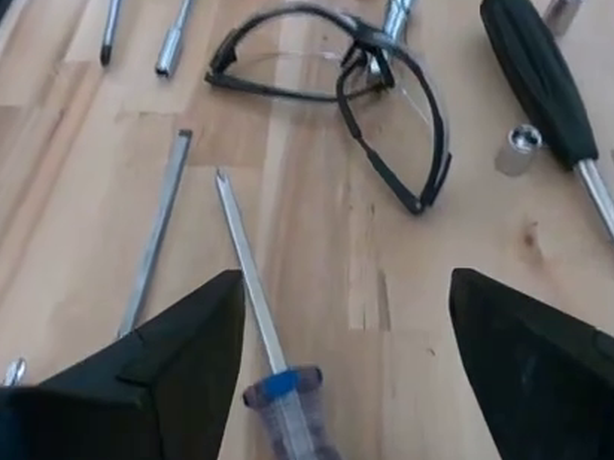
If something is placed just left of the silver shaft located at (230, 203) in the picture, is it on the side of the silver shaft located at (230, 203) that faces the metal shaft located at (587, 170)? no
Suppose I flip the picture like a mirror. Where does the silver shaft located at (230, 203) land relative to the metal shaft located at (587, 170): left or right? right
